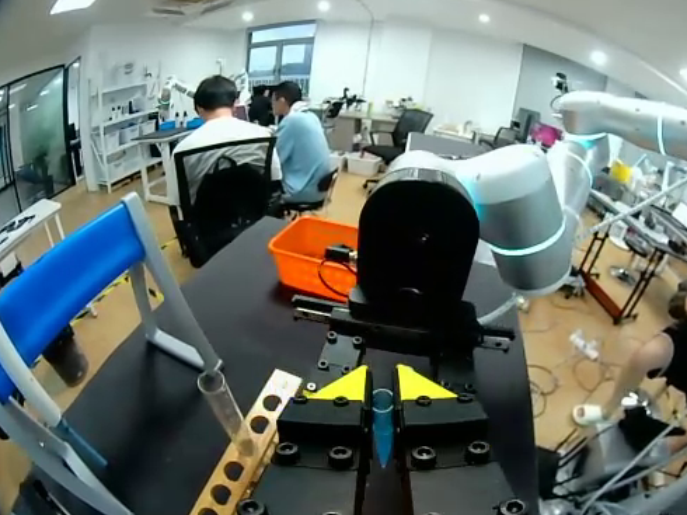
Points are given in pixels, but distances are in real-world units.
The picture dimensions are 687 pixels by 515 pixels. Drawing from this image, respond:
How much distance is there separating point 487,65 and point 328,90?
2828mm

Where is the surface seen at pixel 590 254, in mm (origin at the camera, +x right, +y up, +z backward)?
(2645, 31, -2400)

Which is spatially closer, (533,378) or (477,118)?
(533,378)

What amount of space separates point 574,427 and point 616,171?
14.260 ft

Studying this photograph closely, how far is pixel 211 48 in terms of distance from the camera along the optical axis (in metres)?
4.18

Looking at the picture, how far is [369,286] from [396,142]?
3230mm

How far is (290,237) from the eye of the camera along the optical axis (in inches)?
24.69

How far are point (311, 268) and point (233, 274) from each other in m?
0.20

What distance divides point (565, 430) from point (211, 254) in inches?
70.98

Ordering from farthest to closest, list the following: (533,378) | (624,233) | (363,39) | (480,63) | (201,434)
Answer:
(363,39)
(480,63)
(624,233)
(533,378)
(201,434)

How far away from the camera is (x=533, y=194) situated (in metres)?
0.23

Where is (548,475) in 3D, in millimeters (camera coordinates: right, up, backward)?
(683, -774, -641)

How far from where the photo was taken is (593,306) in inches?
66.18

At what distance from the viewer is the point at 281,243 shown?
595 millimetres

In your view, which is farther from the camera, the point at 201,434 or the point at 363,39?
the point at 363,39

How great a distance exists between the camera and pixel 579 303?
1724 millimetres

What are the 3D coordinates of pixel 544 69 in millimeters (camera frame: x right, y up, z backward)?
(3270, 3237, -3420)

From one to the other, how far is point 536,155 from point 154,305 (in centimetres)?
192.0

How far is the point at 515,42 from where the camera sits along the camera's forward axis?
11.022 ft

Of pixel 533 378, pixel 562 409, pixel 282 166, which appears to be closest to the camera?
pixel 562 409

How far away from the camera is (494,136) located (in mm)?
3954

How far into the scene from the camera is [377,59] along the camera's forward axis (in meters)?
4.19

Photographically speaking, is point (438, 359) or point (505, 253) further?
point (505, 253)
